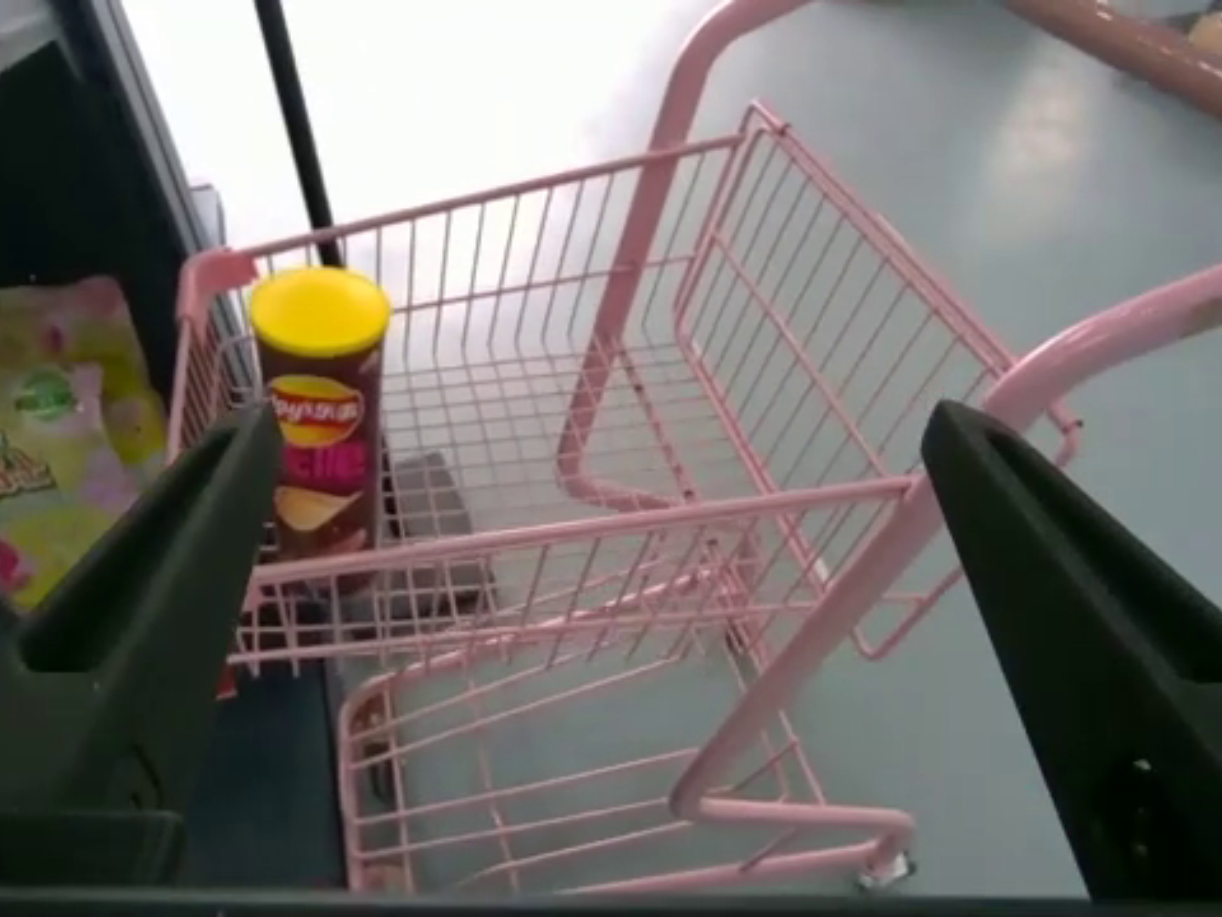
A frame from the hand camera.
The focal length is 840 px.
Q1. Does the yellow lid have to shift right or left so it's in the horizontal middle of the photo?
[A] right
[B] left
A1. [A] right

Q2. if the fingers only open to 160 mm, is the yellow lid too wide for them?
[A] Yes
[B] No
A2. [B] No

